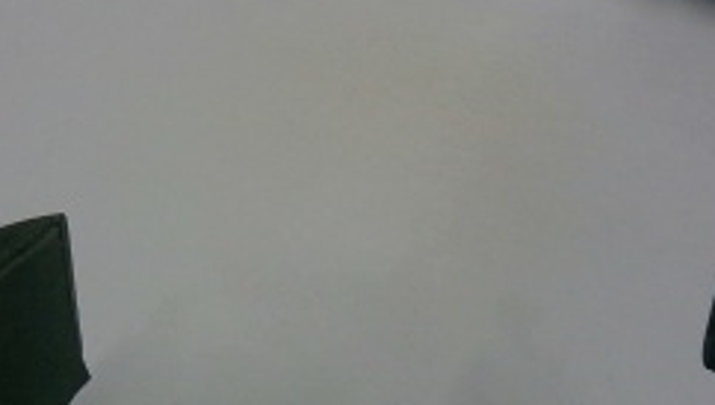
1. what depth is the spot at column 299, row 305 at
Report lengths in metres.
It's about 0.192 metres away.
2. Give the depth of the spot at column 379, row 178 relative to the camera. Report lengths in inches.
About 9.4 inches from the camera.
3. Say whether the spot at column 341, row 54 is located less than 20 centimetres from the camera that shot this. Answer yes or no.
No
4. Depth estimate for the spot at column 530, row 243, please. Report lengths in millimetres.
I'd estimate 222 millimetres.
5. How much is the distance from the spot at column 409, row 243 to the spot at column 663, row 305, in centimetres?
I get 8.3 centimetres.
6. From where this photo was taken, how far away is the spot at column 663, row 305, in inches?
That's 8.2 inches.
